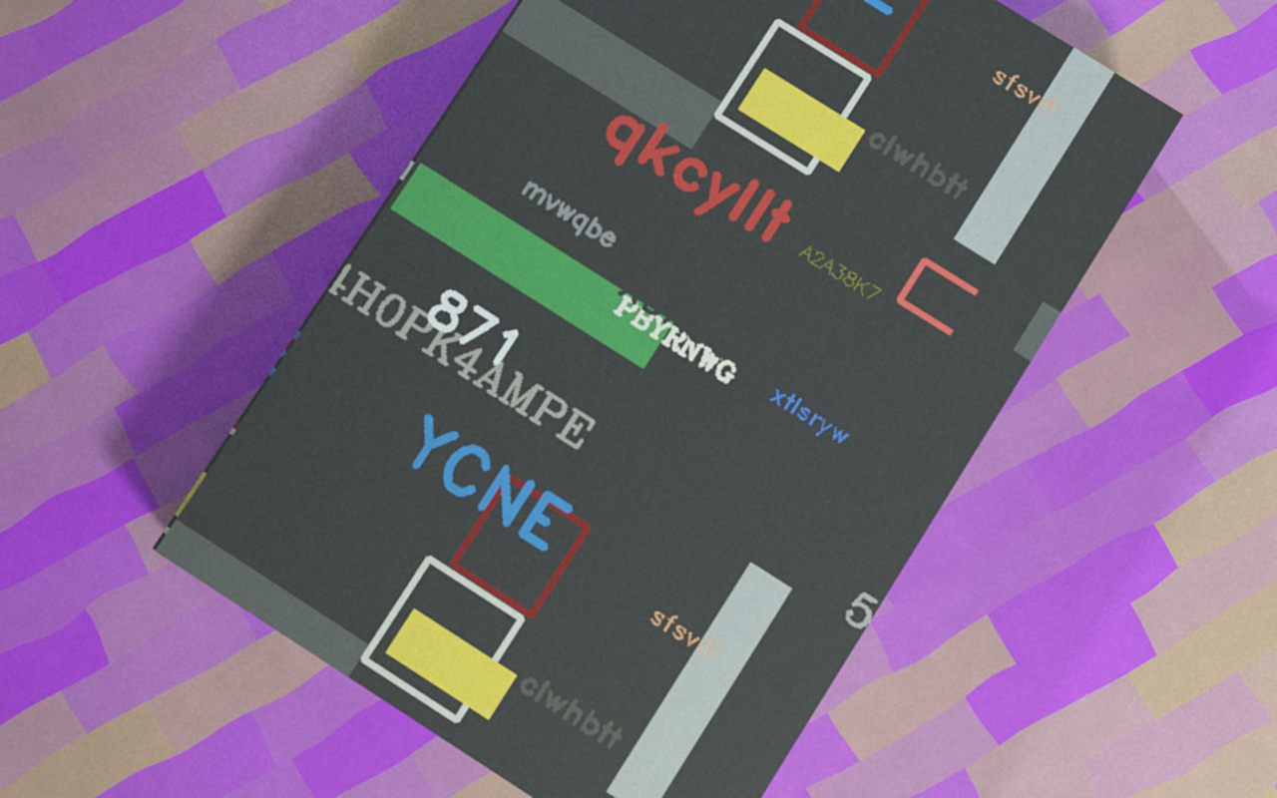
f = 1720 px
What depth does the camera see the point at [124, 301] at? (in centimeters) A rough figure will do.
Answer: Approx. 35 centimetres
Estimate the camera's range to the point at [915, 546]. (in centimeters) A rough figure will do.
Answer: Approx. 32 centimetres
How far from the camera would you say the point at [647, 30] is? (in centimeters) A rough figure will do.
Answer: Approx. 33 centimetres
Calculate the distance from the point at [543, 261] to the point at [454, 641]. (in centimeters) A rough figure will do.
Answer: Approx. 7 centimetres
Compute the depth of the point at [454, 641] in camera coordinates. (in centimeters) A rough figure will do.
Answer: Approx. 32 centimetres
